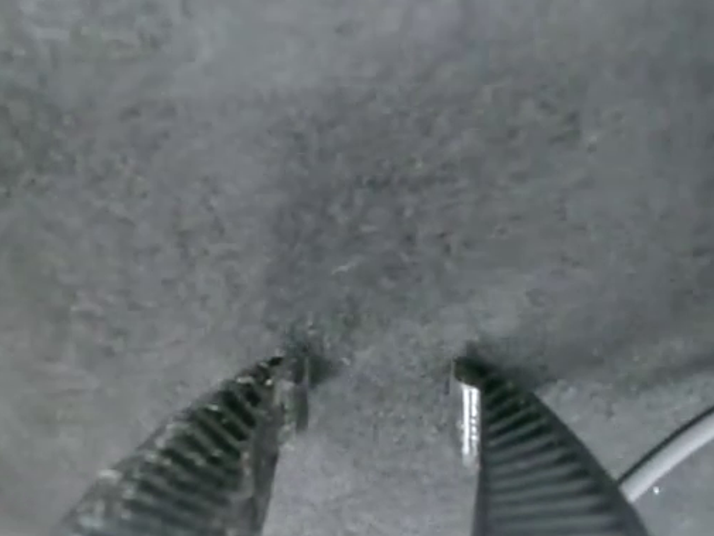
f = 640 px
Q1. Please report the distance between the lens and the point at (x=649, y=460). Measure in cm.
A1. It's roughly 14 cm from the lens.

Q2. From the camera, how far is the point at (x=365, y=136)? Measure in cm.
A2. I'd say 12 cm.

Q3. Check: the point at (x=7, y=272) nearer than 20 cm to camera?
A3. yep

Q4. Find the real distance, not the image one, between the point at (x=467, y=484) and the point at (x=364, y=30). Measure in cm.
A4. Around 11 cm, point to point.

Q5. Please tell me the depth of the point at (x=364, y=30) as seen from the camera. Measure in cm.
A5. Looks like 11 cm.

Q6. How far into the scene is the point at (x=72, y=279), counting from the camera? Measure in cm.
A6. The camera is 14 cm from the point at (x=72, y=279).

